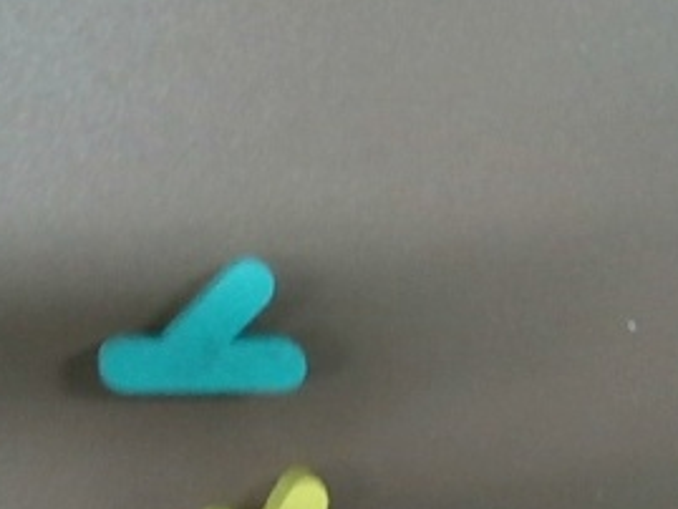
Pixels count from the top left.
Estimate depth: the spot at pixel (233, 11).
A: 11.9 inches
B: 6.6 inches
B

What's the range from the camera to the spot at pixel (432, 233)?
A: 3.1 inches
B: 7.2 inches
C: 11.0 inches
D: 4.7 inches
B

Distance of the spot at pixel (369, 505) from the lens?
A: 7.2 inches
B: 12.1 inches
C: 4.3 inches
A

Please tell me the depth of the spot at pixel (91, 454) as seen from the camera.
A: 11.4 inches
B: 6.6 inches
B

